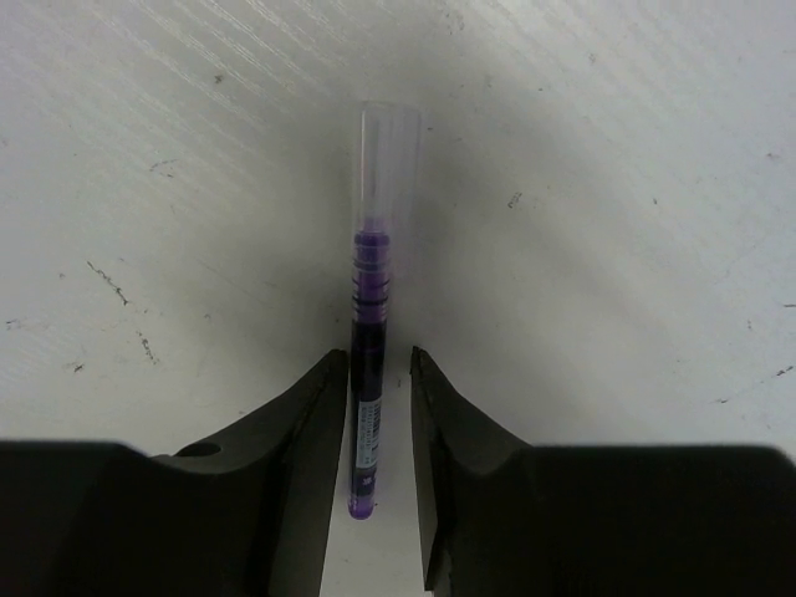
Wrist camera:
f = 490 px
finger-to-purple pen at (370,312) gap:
0.023 metres
